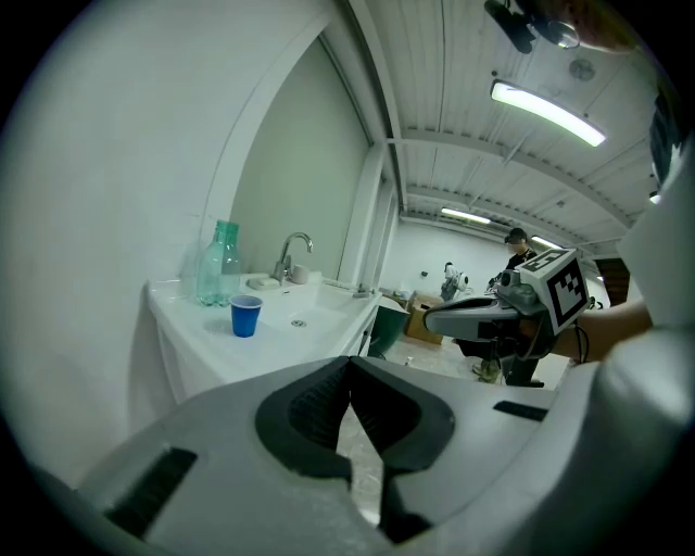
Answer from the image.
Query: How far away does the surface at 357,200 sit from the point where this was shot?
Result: Close to 202 centimeters.
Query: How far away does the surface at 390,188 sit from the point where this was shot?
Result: Close to 295 centimeters.
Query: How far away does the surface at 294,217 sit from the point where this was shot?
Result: Close to 106 centimeters.
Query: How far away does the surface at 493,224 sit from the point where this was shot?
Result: Close to 340 centimeters.
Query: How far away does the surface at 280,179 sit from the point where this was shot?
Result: Close to 84 centimeters.
